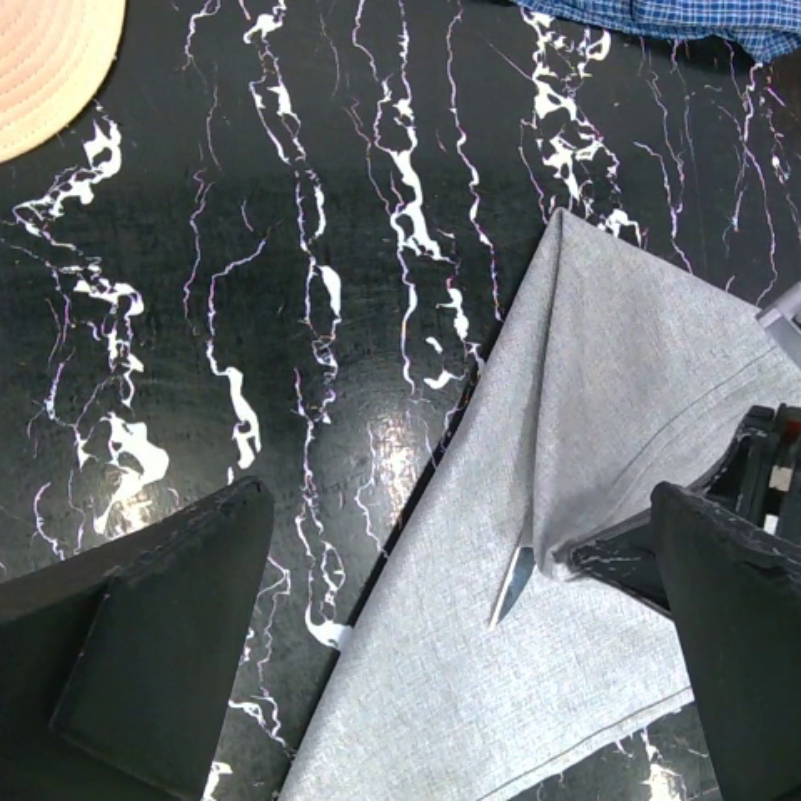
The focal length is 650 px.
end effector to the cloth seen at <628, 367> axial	20.2 centimetres
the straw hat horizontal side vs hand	left
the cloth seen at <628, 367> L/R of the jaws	right
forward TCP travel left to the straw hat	21.5 centimetres
